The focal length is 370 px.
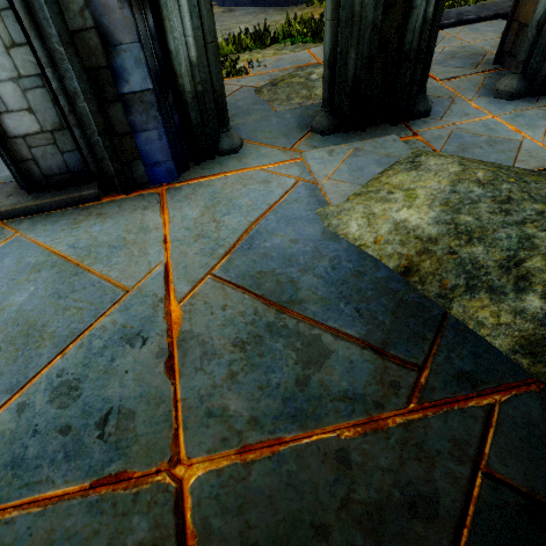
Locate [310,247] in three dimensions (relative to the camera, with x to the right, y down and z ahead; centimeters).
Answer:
(28, -20, 296)

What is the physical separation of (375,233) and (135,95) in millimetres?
2329

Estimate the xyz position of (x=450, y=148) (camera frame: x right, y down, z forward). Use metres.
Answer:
(1.75, -1.22, 3.88)

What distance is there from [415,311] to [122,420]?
1922 mm

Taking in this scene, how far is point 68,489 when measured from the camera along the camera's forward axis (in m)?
1.78

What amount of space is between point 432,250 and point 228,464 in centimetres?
194

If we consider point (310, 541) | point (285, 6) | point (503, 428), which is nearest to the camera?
point (310, 541)

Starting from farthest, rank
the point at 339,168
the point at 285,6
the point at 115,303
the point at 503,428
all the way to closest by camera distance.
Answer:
the point at 285,6
the point at 339,168
the point at 115,303
the point at 503,428

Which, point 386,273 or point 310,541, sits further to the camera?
point 386,273

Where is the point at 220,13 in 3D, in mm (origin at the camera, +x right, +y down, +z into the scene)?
(-1528, -7384, 10803)

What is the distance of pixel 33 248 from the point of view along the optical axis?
3.17 m

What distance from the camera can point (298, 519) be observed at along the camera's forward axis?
167 cm

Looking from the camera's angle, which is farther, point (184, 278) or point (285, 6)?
point (285, 6)

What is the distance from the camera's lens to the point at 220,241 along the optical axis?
3.07 m

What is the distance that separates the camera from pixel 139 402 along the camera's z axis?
6.89 feet

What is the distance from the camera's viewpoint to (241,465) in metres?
1.84

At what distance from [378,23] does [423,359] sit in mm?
3032

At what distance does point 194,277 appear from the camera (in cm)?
280

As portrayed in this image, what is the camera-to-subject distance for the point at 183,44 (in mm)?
3274

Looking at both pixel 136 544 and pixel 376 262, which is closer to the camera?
pixel 136 544

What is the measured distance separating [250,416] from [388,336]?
98cm

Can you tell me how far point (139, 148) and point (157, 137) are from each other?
0.67ft

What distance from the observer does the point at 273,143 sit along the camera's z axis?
13.8 ft
